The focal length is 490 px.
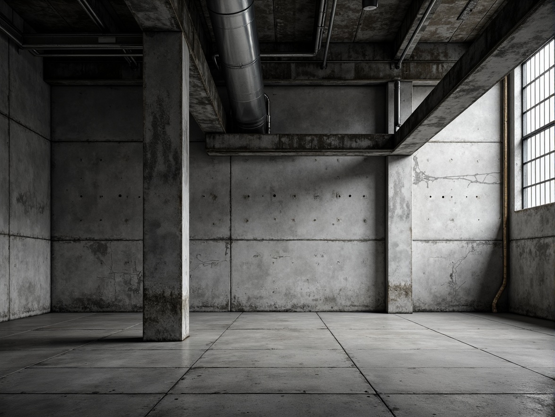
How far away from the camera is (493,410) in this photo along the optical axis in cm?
437

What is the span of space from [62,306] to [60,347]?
254 inches

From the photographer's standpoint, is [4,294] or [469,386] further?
[4,294]

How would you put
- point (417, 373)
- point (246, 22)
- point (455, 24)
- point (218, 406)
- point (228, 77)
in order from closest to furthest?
point (218, 406), point (417, 373), point (246, 22), point (228, 77), point (455, 24)

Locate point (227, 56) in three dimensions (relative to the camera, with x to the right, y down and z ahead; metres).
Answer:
(-0.92, -2.82, 9.14)

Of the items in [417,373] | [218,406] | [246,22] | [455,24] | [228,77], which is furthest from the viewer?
[455,24]

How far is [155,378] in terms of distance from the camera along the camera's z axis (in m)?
5.54

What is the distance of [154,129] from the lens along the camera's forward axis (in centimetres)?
817

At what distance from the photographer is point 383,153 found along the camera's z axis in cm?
1276

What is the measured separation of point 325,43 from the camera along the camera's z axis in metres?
13.0

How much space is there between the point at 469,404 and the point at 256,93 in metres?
8.19

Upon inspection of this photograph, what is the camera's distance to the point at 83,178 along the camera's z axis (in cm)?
1368

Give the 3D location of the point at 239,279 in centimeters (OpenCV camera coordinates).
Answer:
(-104, 196, 1356)

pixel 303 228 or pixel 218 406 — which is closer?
pixel 218 406

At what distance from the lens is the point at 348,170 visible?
13.8m

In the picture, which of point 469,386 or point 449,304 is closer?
point 469,386

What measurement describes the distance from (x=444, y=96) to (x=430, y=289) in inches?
262

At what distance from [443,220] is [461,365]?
8.05 metres

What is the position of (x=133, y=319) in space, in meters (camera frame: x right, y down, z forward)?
(-3.41, 2.62, 11.67)

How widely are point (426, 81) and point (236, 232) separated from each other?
263 inches

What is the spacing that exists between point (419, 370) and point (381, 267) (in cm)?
774

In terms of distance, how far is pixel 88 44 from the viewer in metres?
10.6

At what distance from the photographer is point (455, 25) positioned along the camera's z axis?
12045 millimetres
